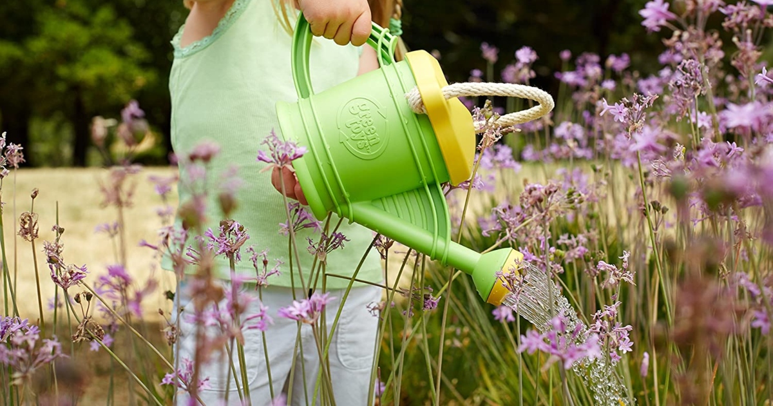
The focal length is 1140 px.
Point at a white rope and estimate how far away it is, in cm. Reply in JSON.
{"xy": [493, 91], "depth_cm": 89.3}
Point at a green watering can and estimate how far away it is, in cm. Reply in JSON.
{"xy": [388, 154], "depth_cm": 92.9}
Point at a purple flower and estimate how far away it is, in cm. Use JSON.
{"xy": [561, 343], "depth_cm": 80.1}
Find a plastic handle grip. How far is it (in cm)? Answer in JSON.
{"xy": [305, 48], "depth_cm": 96.1}
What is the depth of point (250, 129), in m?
1.192
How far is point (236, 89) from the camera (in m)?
1.194
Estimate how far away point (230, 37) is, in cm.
119.2
